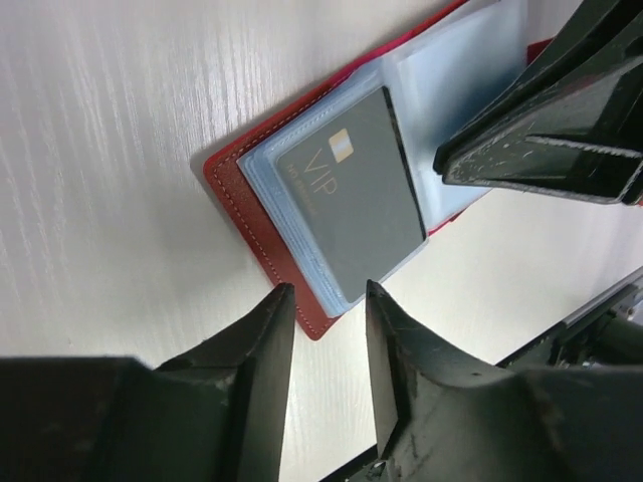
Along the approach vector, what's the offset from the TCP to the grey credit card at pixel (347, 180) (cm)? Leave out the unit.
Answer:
4.3
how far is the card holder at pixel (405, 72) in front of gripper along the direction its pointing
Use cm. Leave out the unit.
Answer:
7.8
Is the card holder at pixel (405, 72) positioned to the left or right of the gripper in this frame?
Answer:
right
